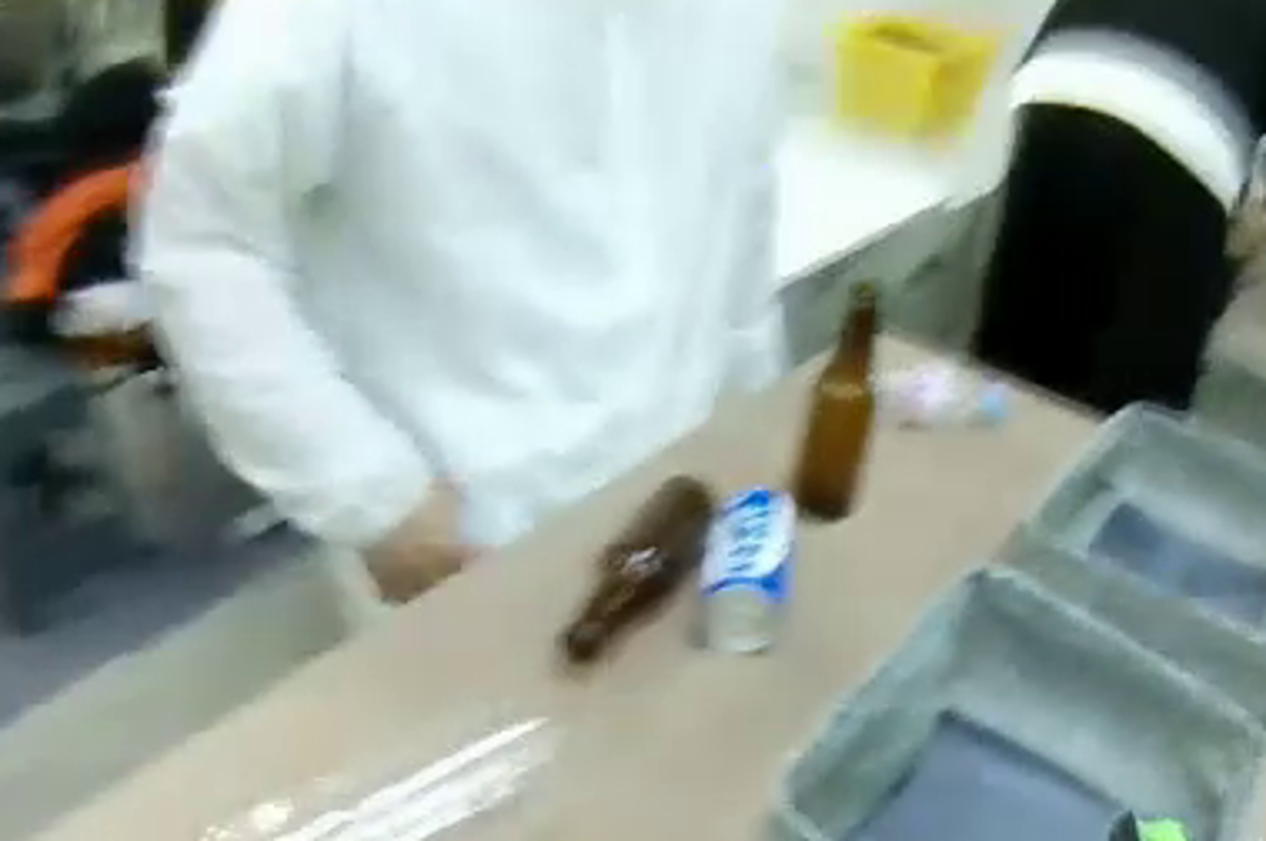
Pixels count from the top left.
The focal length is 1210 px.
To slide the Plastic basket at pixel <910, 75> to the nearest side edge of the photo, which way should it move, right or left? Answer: right
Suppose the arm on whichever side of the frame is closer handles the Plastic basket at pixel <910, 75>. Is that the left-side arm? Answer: no
